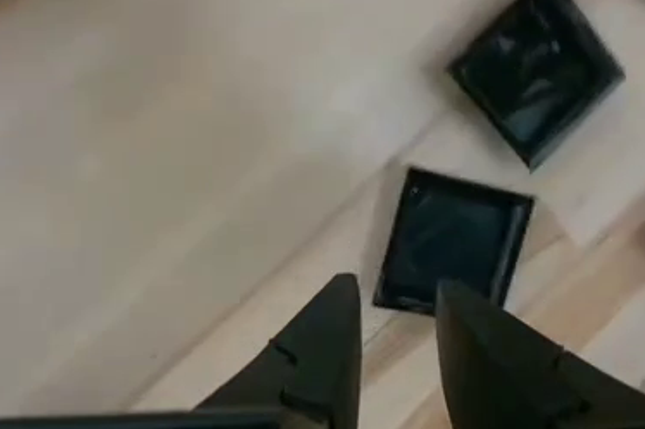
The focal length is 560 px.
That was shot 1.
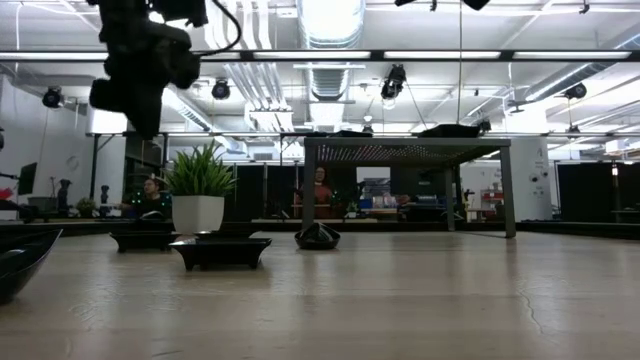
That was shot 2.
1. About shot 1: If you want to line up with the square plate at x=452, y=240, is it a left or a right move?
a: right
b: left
a
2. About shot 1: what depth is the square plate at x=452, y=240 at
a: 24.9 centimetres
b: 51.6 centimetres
a
